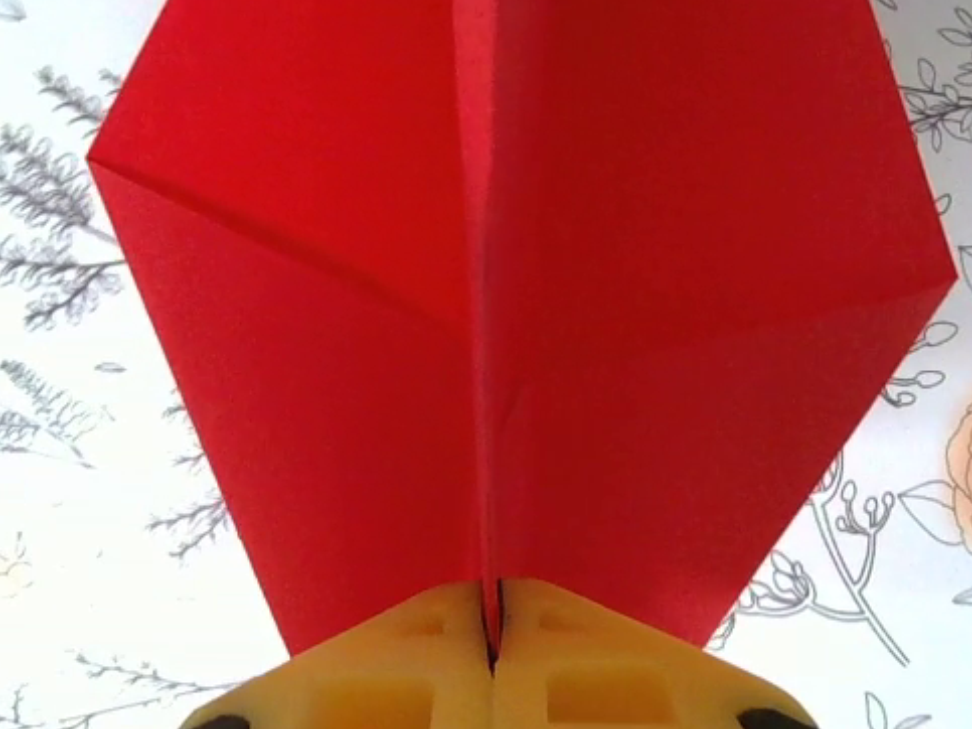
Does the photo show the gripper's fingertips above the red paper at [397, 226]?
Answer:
no
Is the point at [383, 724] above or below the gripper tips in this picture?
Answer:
below
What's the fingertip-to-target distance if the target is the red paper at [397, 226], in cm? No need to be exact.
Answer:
5
